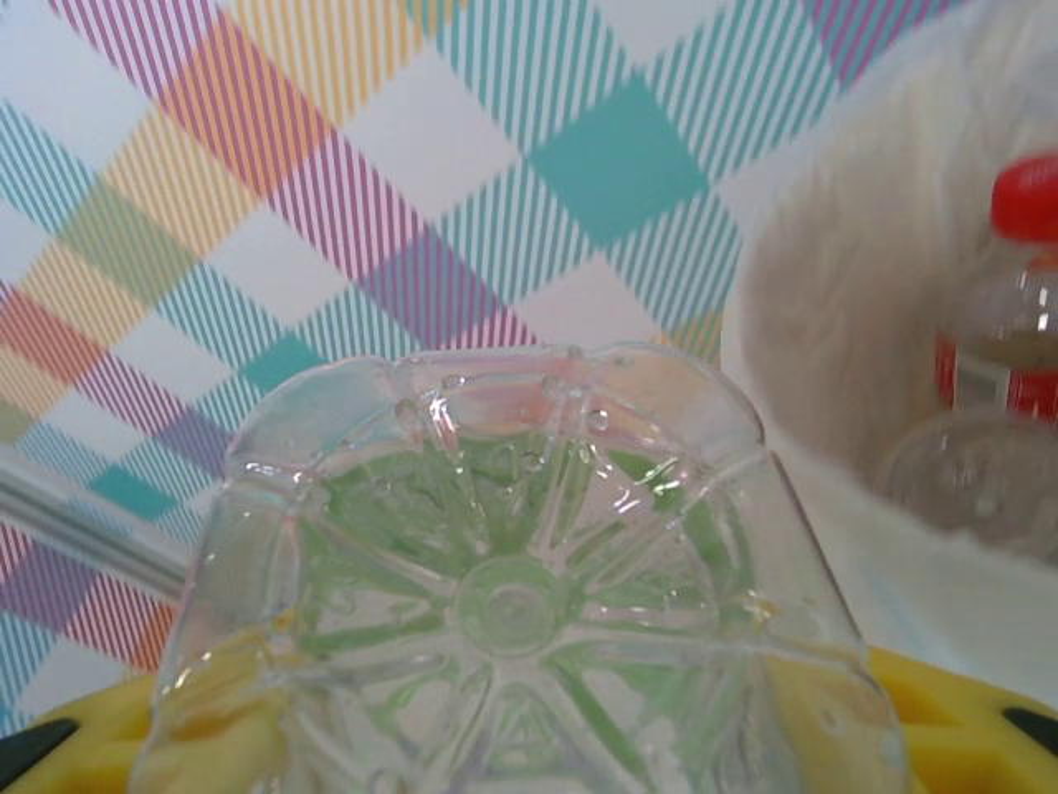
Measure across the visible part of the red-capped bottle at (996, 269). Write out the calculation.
Physical size ≈ 8.3 cm
Edge pixels: (996, 181), (996, 406)
Apparent size = 406 - 181 = 225 px
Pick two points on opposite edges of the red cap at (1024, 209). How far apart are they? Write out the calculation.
Physical size ≈ 2.7 cm
Edge pixels: (1024, 159), (1024, 242)
Apparent size = 242 - 159 = 83 px
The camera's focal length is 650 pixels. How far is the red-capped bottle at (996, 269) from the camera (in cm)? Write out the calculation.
Distance = focal length * physical size / apparent size = 650 * 8.3 / 225 = 24.0 cm
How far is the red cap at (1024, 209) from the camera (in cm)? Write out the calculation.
Distance = focal length * physical size / apparent size = 650 * 2.7 / 83 = 21.1 cm
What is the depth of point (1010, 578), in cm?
13.9
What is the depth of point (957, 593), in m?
0.155
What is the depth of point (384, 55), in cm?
38.7
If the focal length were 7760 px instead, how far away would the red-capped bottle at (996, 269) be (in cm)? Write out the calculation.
Distance = focal length * physical size / apparent size = 7760 * 8.3 / 225 = 286.3 cm
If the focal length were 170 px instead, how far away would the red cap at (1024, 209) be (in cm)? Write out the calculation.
Distance = focal length * physical size / apparent size = 170 * 2.7 / 83 = 5.5 cm
